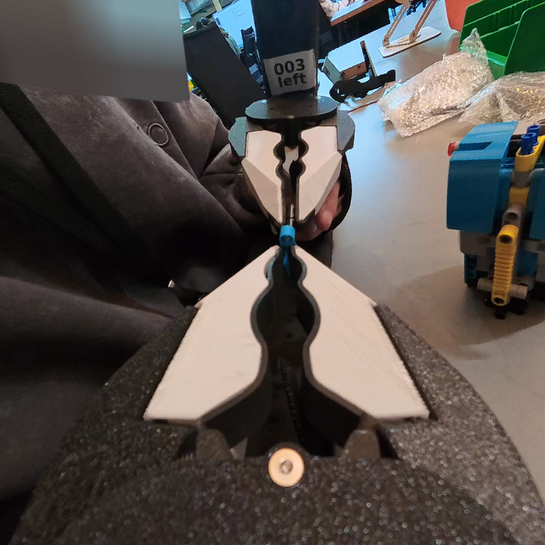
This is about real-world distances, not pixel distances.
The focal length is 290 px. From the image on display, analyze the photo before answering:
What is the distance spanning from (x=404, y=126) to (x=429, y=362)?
0.494m

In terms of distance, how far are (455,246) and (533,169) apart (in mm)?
130

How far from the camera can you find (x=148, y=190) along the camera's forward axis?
24.4 centimetres

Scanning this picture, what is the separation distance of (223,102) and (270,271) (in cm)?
126.6

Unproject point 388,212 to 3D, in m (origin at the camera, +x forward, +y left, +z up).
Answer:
(0.332, -0.134, 0.068)

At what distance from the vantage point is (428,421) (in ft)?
0.197

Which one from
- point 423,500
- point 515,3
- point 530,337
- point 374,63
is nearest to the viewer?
point 423,500

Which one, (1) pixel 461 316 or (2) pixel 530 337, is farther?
(1) pixel 461 316

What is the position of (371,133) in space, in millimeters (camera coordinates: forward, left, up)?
(523, -180, 248)

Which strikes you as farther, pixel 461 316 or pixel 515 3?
pixel 515 3

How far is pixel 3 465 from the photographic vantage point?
143 mm

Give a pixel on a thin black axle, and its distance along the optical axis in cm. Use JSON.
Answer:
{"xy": [292, 211], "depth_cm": 15.8}

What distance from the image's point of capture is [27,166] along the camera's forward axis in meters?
0.178

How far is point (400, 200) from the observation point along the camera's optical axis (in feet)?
1.113

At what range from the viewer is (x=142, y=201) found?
239 mm

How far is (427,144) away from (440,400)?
17.54 inches

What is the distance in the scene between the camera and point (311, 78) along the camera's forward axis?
0.241 metres

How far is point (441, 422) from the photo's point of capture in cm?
6.0
